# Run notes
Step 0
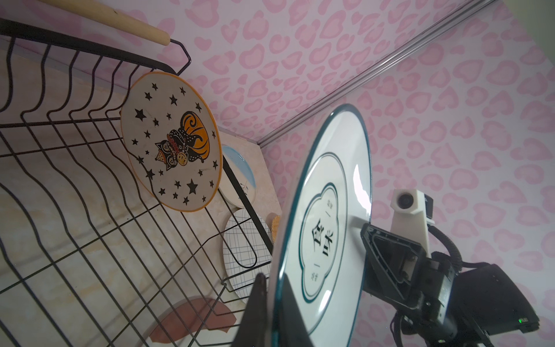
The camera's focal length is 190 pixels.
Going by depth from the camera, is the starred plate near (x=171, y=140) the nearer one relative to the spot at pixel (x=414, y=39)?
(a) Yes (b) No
(a) Yes
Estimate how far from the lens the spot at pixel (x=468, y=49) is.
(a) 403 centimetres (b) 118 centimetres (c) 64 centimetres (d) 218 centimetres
(c) 64 centimetres
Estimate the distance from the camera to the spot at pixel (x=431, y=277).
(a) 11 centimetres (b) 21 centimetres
(b) 21 centimetres
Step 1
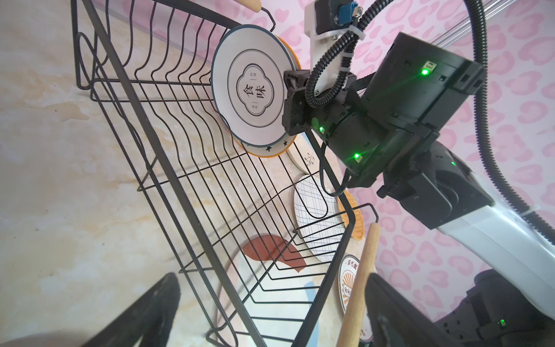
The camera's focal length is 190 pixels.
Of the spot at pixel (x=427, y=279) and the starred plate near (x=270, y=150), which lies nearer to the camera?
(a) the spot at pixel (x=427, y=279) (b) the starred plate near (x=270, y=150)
(b) the starred plate near (x=270, y=150)
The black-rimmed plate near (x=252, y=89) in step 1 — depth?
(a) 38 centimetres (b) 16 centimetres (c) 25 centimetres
(a) 38 centimetres
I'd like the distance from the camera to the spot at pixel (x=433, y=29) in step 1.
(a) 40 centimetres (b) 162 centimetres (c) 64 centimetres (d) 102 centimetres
(c) 64 centimetres
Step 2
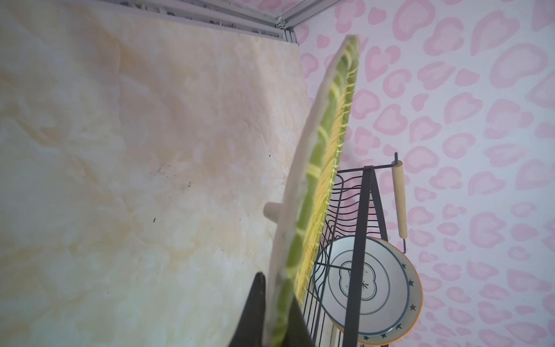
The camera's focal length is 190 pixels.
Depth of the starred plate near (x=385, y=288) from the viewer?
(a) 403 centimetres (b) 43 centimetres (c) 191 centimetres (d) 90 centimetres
(b) 43 centimetres
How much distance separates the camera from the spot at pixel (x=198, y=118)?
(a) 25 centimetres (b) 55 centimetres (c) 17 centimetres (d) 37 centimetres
(a) 25 centimetres
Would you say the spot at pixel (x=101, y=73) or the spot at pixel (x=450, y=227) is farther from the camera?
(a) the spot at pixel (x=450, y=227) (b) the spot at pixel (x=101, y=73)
(a) the spot at pixel (x=450, y=227)
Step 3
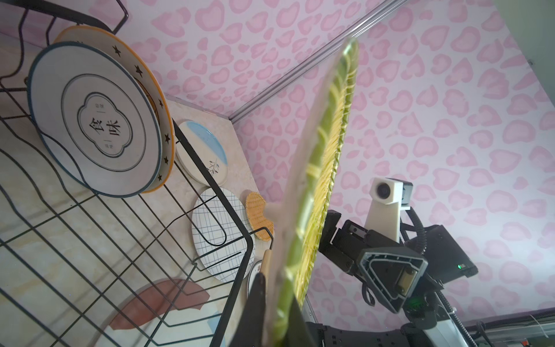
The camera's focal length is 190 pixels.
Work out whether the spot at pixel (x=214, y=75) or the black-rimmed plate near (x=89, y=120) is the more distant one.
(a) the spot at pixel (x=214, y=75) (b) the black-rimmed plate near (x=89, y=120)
(a) the spot at pixel (x=214, y=75)
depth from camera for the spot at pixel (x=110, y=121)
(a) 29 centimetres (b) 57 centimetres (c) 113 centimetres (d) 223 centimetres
(a) 29 centimetres
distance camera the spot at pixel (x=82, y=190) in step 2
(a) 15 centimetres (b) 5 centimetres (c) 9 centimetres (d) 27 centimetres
(a) 15 centimetres
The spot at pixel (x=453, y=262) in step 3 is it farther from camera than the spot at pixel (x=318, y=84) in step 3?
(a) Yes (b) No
(b) No
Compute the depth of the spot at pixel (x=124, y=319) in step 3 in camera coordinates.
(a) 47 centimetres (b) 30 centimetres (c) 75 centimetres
(b) 30 centimetres
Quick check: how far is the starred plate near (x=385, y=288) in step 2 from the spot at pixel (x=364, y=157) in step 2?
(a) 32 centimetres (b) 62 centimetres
(a) 32 centimetres
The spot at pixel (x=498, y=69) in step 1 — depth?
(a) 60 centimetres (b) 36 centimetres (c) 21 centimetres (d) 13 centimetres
(a) 60 centimetres
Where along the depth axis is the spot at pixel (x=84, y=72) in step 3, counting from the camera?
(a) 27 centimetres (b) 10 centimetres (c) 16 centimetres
(a) 27 centimetres
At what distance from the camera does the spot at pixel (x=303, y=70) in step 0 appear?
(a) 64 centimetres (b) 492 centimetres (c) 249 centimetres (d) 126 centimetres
(a) 64 centimetres
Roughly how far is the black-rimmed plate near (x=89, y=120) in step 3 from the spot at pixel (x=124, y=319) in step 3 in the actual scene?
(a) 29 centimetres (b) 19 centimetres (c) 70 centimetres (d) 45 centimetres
(a) 29 centimetres
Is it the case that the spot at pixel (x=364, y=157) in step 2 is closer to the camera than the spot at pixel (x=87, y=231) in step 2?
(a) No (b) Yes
(a) No
